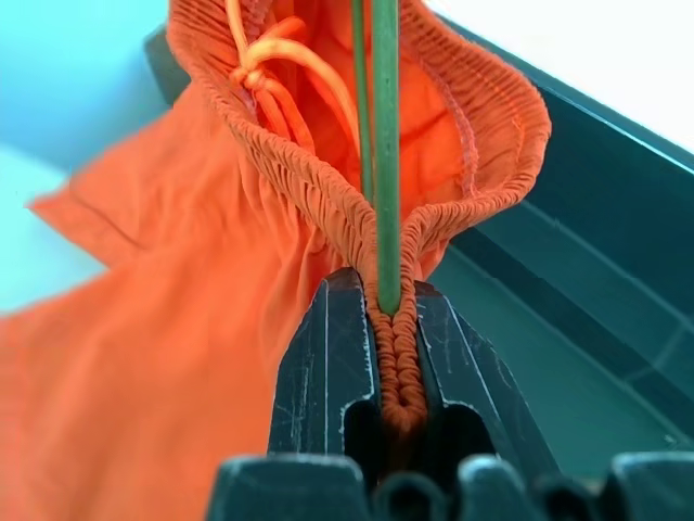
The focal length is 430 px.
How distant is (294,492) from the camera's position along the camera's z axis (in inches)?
1.79

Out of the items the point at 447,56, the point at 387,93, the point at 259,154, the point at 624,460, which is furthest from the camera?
the point at 447,56

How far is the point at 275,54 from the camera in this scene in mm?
141

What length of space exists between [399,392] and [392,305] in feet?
0.049

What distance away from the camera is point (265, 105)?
136 millimetres

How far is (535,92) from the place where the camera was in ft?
0.480

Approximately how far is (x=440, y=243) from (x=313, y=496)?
0.240ft

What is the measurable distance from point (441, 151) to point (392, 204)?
0.307 feet

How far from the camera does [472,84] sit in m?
0.152

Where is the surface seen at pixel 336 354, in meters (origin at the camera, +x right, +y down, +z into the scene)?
(-0.001, 0.014, 0.062)

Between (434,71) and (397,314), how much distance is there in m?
0.116

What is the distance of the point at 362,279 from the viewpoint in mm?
78

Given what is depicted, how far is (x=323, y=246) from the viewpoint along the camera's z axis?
0.133 metres

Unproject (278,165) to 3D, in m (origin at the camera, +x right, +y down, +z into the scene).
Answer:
(-0.016, -0.023, 0.106)

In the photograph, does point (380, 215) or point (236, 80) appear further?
point (236, 80)

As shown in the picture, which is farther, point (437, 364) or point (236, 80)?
point (236, 80)

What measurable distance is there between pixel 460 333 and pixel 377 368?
1.5 centimetres

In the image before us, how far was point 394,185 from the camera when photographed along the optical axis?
0.234ft

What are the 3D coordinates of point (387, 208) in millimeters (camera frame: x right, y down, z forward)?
(7, -8, 71)

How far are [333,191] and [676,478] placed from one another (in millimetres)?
71

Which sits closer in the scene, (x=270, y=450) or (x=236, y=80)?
(x=270, y=450)

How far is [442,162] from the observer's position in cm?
15.4

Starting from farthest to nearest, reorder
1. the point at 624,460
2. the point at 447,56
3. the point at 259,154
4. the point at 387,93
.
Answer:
1. the point at 447,56
2. the point at 259,154
3. the point at 387,93
4. the point at 624,460
